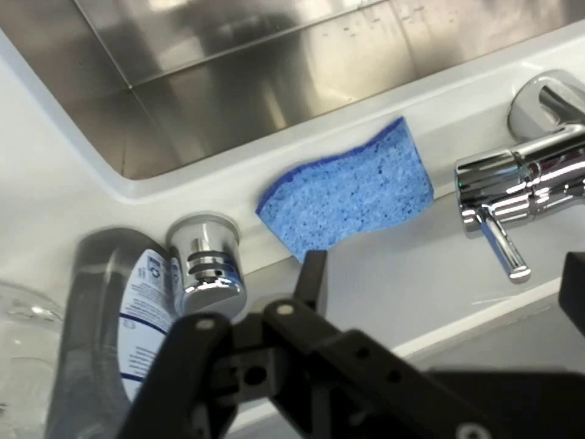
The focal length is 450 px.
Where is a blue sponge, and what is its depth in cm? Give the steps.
Location: (350, 189)
Edges: (272, 232), (421, 159)
Size in pixels = sqrt((421 - 272)**2 + (232 - 159)**2) = 166 px
Physical size ~ 10.7 cm
Distance = focal length * physical size / size in pixels = 450 * 10.7 / 166 = 29.0 cm
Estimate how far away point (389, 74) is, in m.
0.40
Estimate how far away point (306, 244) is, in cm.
29.9
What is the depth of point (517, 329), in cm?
27.9
